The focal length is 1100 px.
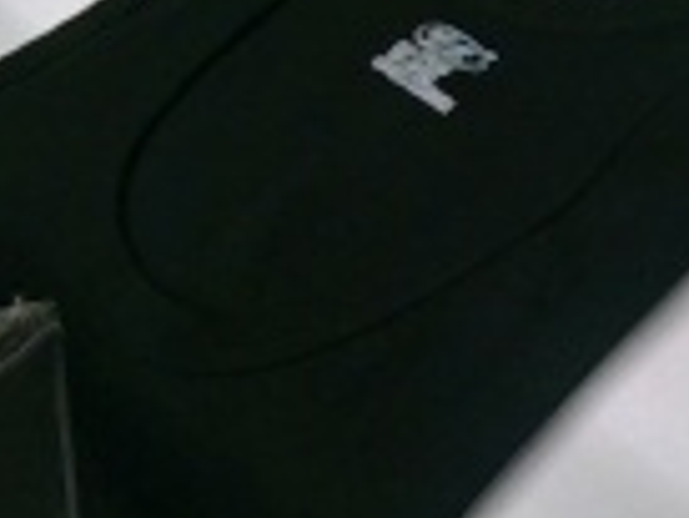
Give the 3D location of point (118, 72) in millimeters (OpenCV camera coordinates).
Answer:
(-62, -53, 320)

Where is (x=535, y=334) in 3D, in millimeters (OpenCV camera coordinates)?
(40, 16, 226)

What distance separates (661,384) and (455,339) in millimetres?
45

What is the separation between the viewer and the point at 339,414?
0.759ft

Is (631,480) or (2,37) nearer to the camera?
(631,480)

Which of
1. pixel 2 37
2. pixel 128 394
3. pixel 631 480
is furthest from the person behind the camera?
pixel 2 37

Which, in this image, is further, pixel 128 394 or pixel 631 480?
pixel 128 394

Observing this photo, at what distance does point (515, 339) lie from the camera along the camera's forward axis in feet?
0.747

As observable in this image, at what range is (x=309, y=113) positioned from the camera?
288 mm

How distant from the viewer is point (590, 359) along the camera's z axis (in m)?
0.219

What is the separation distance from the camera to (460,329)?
23.3 cm

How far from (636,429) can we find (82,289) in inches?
5.47

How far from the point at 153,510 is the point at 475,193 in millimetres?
99

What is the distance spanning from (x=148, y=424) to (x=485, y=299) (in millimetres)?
78

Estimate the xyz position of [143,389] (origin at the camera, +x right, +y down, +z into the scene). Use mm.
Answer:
(-44, 29, 252)

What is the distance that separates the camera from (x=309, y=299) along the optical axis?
0.252 meters

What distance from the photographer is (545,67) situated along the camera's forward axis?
0.885ft

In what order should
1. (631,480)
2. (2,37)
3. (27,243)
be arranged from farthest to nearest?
(2,37)
(27,243)
(631,480)

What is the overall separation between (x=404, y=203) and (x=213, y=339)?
5.4 cm

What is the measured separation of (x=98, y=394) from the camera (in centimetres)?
25.5

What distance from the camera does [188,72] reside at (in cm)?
31.1

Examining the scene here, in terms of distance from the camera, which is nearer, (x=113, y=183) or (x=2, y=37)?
(x=113, y=183)

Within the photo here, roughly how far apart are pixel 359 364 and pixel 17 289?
3.78 inches
